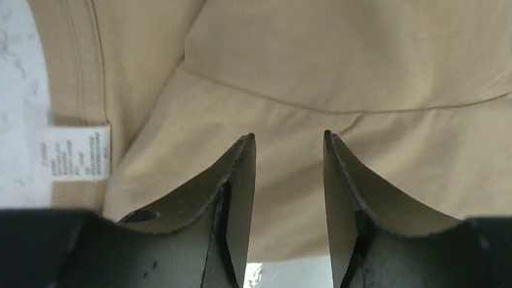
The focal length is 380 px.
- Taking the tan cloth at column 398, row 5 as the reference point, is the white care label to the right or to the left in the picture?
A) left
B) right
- A
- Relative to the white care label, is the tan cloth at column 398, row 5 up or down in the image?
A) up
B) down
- A
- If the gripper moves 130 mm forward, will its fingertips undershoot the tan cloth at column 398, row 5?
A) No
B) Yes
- A
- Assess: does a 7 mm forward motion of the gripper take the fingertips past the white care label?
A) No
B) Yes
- A
